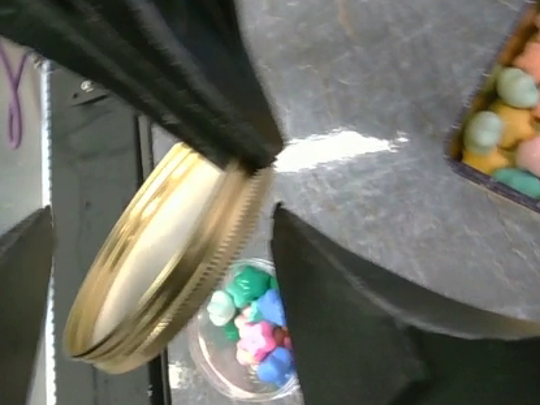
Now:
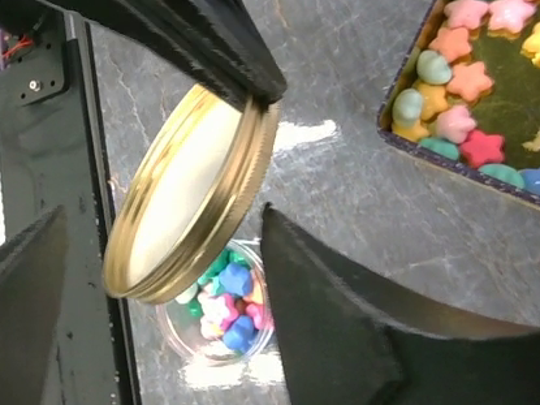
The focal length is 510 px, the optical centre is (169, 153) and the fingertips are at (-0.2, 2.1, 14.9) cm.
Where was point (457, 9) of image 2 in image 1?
out of view
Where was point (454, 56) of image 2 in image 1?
out of view
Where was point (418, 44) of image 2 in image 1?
[500, 61]
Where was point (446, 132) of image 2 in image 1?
[530, 163]
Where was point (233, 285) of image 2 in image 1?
[272, 313]
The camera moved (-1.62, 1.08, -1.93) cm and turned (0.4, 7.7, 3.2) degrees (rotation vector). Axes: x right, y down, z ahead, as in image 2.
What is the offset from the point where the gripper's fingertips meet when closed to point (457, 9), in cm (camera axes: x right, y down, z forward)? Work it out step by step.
In image 1: out of view, so can't triangulate
Estimated depth: about 31.3 cm
Right of the camera: about 17.9 cm
Down from the camera: about -8.9 cm
From the fingertips = (right, down, depth) - fingertips = (17.9, -8.9, 31.3) - (-0.2, 2.1, 14.9) = (18.1, -11.0, 16.4) cm
Would the fingertips close on that exact spot? no
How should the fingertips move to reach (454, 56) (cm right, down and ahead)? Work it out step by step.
In image 1: out of view, so can't triangulate
Estimated depth: about 31.3 cm
Right of the camera: about 17.7 cm
Down from the camera: about -6.0 cm
From the fingertips = (right, down, depth) - fingertips = (17.7, -6.0, 31.3) - (-0.2, 2.1, 14.9) = (17.9, -8.1, 16.4) cm
Would the fingertips close on that exact spot? no
